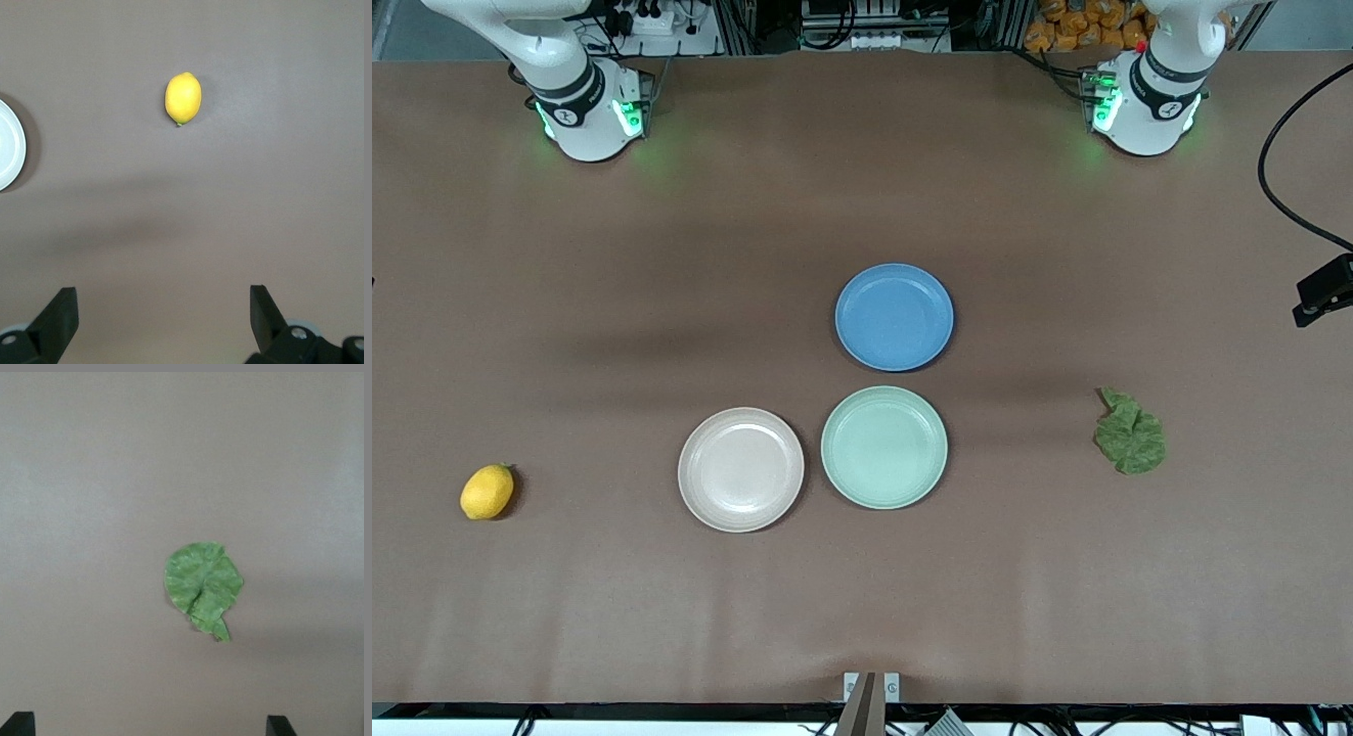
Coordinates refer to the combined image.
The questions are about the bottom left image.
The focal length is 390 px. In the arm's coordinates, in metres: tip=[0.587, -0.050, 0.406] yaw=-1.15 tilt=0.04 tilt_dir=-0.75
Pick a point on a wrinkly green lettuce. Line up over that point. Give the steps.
Wrinkly green lettuce: at (202, 581)
Going straight down, the gripper lands at: (159, 609)
Gap right in the picture ≈ 0.062 m
Gap up in the picture ≈ 0.039 m
Picture right, in the arm's axes = (cos(yaw), sin(yaw)) = (cos(-1.15), sin(-1.15)) = (0.408, -0.913)
Picture up, in the arm's axes = (-sin(yaw), cos(yaw)) = (0.913, 0.408)
Move = gap right × picture right + gap up × picture up = 0.062 × (0.408, -0.913) + 0.039 × (0.913, 0.408) = (0.061, -0.041) m
Target = tip + move = (0.587, -0.050) + (0.061, -0.041) = (0.648, -0.091) m
Length of the move = √(0.061² + (-0.041)²) = 0.073 m
Lined up before the move (within 0.02 m)? 0.073 ≥ 0.02, so no
